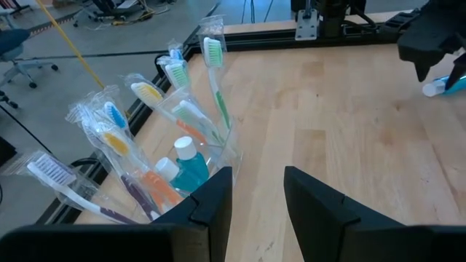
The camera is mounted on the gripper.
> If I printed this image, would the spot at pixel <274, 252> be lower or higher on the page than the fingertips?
lower
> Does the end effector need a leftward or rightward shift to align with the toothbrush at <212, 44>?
left
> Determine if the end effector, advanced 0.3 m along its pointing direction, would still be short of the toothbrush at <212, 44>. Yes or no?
no
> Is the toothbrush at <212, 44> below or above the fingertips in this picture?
above
